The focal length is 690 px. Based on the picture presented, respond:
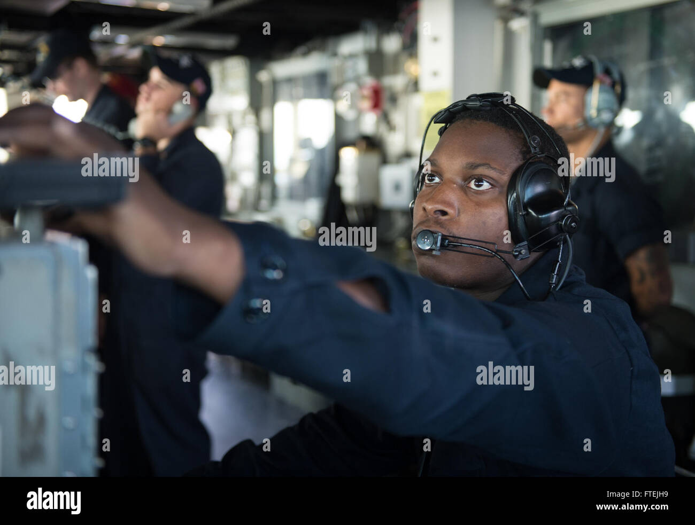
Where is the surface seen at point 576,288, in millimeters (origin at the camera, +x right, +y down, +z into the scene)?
(334, 37, 1012)

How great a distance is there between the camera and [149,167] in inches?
105

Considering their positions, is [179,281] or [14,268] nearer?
[14,268]

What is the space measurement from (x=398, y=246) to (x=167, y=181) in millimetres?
2199

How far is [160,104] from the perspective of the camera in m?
2.88

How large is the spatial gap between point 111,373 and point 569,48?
3.03 metres

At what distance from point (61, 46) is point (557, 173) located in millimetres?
2813

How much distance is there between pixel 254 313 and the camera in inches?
19.5

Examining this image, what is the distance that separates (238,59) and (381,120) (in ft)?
9.48

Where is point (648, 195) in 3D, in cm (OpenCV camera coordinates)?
(105, -23, 242)

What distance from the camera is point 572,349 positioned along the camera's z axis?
731 mm

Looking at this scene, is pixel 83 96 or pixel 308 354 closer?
pixel 308 354

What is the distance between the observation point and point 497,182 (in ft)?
3.57

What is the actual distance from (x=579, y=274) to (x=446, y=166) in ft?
0.91

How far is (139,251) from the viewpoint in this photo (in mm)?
472

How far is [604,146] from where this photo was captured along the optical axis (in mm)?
2545

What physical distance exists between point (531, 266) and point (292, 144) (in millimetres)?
6378

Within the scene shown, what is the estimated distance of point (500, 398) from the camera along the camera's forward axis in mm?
653

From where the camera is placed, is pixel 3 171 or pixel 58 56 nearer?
pixel 3 171

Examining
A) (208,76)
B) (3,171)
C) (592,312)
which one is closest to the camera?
(3,171)

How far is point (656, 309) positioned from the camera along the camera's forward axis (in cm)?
247

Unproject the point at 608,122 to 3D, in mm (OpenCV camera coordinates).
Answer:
(968, -522, 2574)

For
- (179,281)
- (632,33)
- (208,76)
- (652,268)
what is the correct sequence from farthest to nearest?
(632,33)
(208,76)
(652,268)
(179,281)
